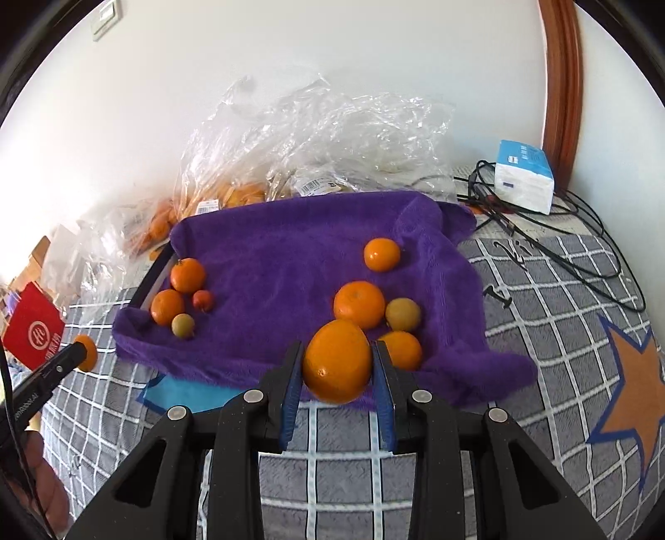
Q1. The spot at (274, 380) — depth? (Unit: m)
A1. 0.085

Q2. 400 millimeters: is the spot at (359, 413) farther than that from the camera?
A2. No

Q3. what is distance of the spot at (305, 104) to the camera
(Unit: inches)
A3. 12.1

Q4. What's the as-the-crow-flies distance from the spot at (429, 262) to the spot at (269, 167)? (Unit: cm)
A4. 28.6

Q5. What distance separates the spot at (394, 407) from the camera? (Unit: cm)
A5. 7.2

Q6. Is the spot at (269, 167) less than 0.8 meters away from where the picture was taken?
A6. Yes

